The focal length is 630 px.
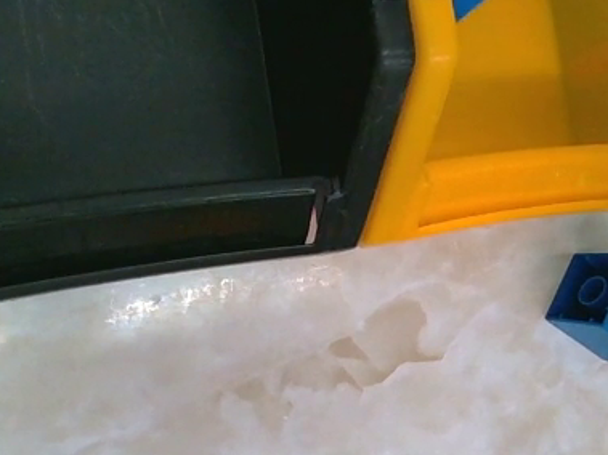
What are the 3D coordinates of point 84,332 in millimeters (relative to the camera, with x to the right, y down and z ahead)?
(-67, 32, 194)

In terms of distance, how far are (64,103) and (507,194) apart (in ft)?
0.448

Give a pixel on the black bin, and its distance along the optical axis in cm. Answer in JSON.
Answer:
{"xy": [101, 58], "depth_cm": 19.5}

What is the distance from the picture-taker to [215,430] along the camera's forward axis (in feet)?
0.675

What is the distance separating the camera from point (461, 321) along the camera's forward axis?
24.0cm

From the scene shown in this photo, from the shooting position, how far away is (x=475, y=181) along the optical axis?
186mm

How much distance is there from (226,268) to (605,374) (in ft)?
0.563

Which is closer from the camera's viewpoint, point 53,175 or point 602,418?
point 53,175

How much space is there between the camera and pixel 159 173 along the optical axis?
19.9 cm

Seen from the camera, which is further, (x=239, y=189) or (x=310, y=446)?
(x=310, y=446)

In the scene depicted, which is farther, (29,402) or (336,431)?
(336,431)

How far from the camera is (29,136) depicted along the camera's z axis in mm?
187

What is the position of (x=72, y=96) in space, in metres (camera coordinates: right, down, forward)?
(-0.068, -0.038, 0.192)

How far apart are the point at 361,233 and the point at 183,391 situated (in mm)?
79

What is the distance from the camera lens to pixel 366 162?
0.160 metres

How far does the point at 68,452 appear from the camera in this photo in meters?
0.190

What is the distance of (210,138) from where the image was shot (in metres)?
0.204

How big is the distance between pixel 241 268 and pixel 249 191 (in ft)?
0.187
